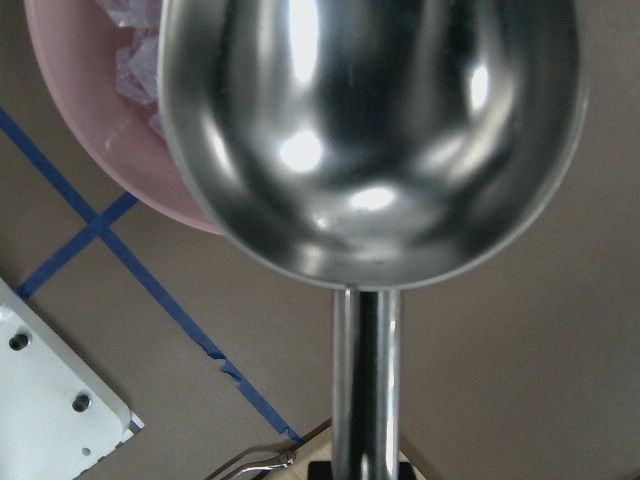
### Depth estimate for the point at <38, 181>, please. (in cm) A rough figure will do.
30

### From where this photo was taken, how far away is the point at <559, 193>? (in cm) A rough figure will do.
30

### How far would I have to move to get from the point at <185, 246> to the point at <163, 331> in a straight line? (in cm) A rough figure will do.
7

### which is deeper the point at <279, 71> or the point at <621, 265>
point at <621, 265>

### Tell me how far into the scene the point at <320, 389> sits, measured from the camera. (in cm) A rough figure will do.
33

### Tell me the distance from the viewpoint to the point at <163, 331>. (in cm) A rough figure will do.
33

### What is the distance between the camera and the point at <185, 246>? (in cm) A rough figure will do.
31

